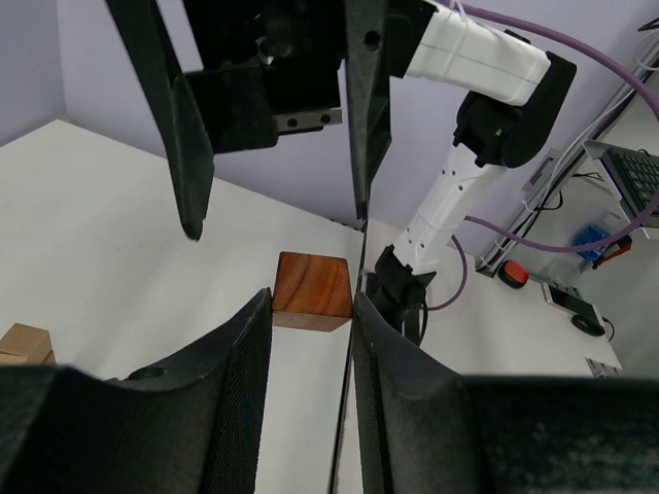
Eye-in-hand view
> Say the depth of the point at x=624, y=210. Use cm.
approximately 64.7 centimeters
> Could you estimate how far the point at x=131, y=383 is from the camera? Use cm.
approximately 3.3 centimeters
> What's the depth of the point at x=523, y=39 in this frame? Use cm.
approximately 40.2 centimeters
